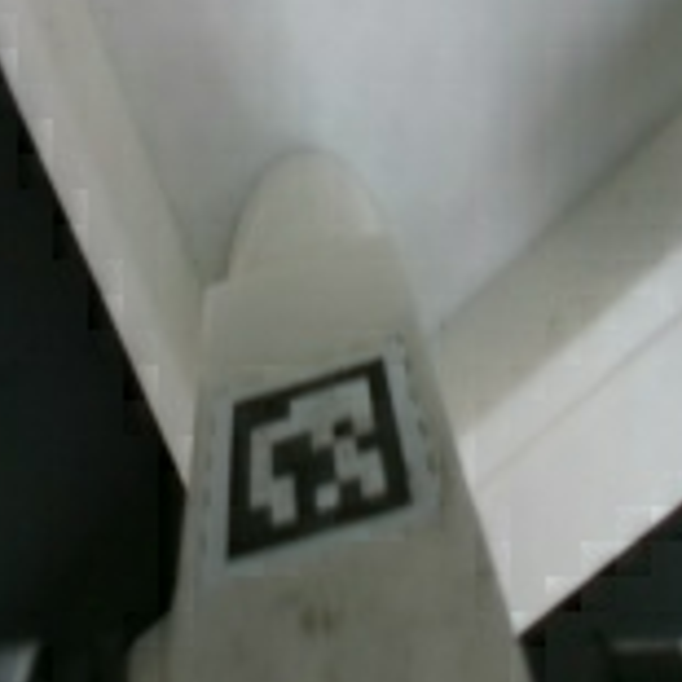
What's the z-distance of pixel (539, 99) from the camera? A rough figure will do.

Approximately 14 cm.

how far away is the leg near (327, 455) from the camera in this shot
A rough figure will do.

Approximately 8 cm.

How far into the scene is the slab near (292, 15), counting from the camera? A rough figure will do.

Approximately 13 cm.

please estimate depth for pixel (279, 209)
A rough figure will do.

Approximately 13 cm.

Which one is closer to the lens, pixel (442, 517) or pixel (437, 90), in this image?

Pixel (442, 517).

